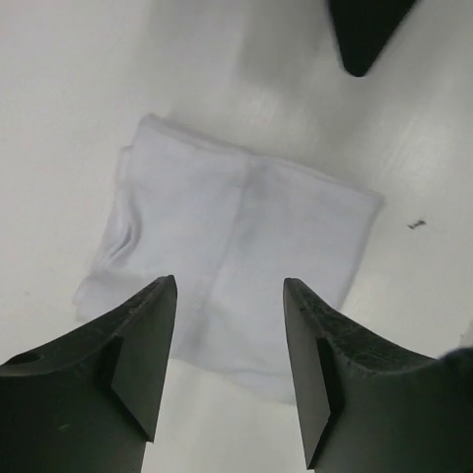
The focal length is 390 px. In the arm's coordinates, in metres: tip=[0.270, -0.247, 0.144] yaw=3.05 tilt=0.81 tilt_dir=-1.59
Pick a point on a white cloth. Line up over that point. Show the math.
White cloth: pixel (234, 221)
Going straight down, the gripper lands at: (250, 248)
Gap right in the image ≈ -0.012 m
Gap up in the image ≈ 0.020 m
Image right, in the arm's axes = (cos(yaw), sin(yaw)) = (cos(3.05), sin(3.05)) = (-0.996, 0.091)
Image up, in the arm's axes = (-sin(yaw), cos(yaw)) = (-0.091, -0.996)
Move = gap right × image right + gap up × image up = -0.012 × (-0.996, 0.091) + 0.020 × (-0.091, -0.996) = (0.010, -0.021) m
New position = tip + move = (0.270, -0.247) + (0.010, -0.021) = (0.280, -0.268) m
Length of the move = √(0.010² + (-0.021)²) = 0.023 m
Lined up to begin with (within 0.02 m)? 0.023 ≥ 0.02, so no
